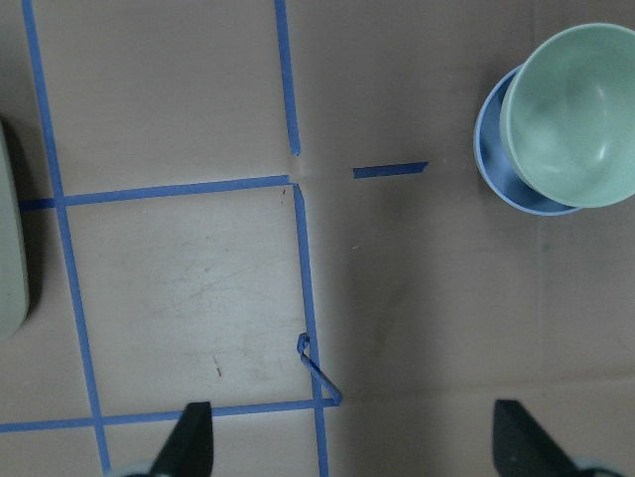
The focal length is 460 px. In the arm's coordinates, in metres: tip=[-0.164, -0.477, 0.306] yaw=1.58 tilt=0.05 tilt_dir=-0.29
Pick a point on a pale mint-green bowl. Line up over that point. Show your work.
Pale mint-green bowl: pixel (568, 113)
Where the gripper would land: (336, 251)
Error right in the image ≈ 0.217 m
Error up in the image ≈ 0.132 m
Image right, in the arm's axes = (cos(yaw), sin(yaw)) = (cos(1.58), sin(1.58)) = (-0.009, 1.000)
Image up, in the arm's axes = (-sin(yaw), cos(yaw)) = (-1.000, -0.009)
Move = error right × image right + error up × image up = 0.217 × (-0.009, 1.000) + 0.132 × (-1.000, -0.009) = (-0.134, 0.216) m
Target = tip + move = (-0.164, -0.477) + (-0.134, 0.216) = (-0.298, -0.261) m
Distance to move = √((-0.134)² + 0.216²) = 0.254 m
Lined up already (within 0.02 m)? 0.254 ≥ 0.02, so no
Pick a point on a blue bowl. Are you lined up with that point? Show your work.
Blue bowl: pixel (497, 171)
Where the gripper would land: (336, 251)
Error right in the image ≈ 0.142 m
Error up in the image ≈ 0.080 m
Image right, in the arm's axes = (cos(yaw), sin(yaw)) = (cos(1.58), sin(1.58)) = (-0.009, 1.000)
Image up, in the arm's axes = (-sin(yaw), cos(yaw)) = (-1.000, -0.009)
Move = error right × image right + error up × image up = 0.142 × (-0.009, 1.000) + 0.080 × (-1.000, -0.009) = (-0.081, 0.141) m
Target = tip + move = (-0.164, -0.477) + (-0.081, 0.141) = (-0.245, -0.336) m
Distance to move = √((-0.081)² + 0.141²) = 0.163 m
Lined up (within 0.02 m)? 0.163 ≥ 0.02, so no
